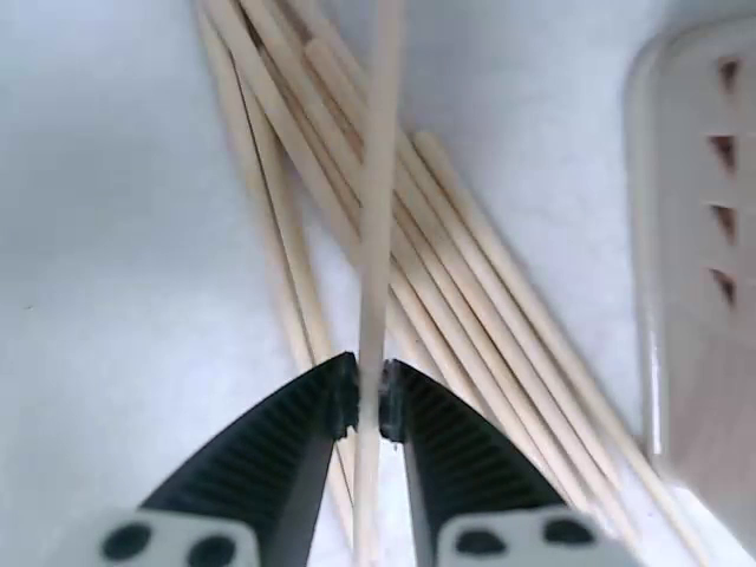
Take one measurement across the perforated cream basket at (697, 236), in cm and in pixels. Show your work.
Physical size ≈ 13.1 cm
Edges: (689, 27), (689, 489)
Size in pixels = 489 − 27 = 462 px
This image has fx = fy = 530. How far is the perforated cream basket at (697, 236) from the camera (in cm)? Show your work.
Distance = focal length × physical size ÷ size in pixels = 530 × 13.1 ÷ 462 = 15.0 cm
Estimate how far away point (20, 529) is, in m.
0.165
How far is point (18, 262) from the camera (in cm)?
14.3
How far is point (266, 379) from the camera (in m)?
0.159
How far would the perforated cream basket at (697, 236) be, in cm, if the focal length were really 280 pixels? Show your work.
Distance = focal length × physical size ÷ size in pixels = 280 × 13.1 ÷ 462 = 7.9 cm
